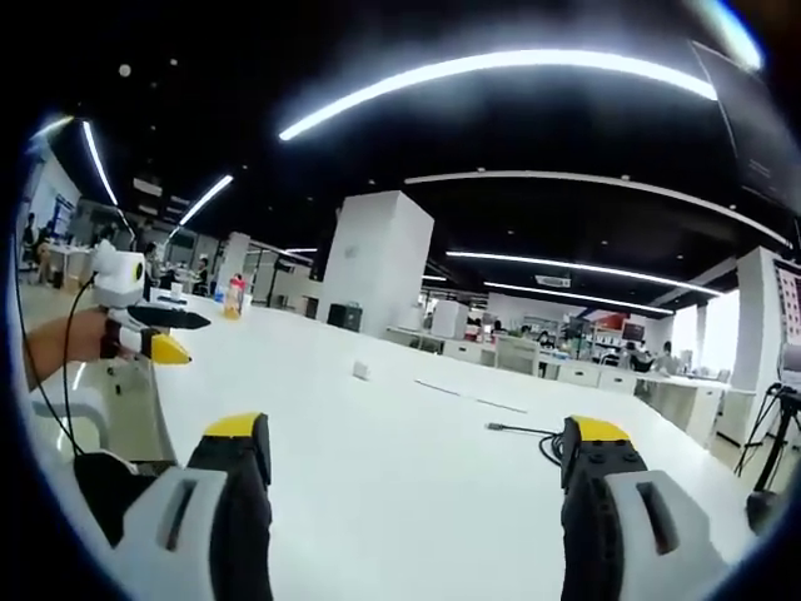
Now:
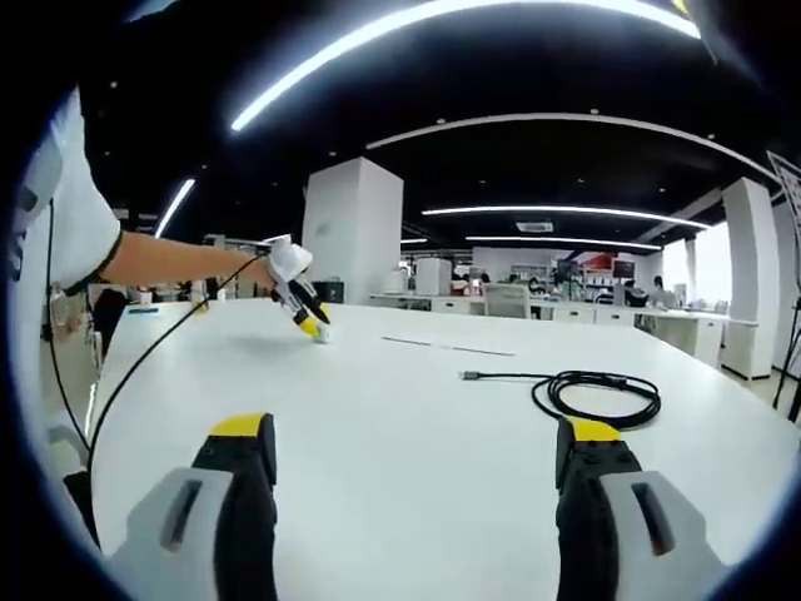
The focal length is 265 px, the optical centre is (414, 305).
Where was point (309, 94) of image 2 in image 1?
[360, 120]
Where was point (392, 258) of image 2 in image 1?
[413, 294]
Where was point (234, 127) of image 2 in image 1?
[282, 136]
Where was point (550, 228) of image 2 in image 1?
[567, 284]
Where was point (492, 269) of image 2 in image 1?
[505, 317]
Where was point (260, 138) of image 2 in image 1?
[306, 152]
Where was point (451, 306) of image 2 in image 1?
[463, 351]
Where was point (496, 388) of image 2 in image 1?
[513, 438]
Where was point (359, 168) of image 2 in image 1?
[395, 200]
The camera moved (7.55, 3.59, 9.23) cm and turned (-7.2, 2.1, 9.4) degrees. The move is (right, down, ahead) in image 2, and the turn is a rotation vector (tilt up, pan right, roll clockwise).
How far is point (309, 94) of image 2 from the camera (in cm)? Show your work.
In image 1: (360, 120)
Lens distortion: too large to triangulate
Depth by eye ≈ 189.0 cm
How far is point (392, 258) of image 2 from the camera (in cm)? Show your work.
In image 1: (413, 294)
Lens distortion: small
With the camera's turn undone = (413, 294) rotated by (7.2, -2.1, -9.4) degrees = (399, 262)
Shift in x = 399 - 392 = 7 px, too small to triangulate
Depth by eye ≈ 391.5 cm
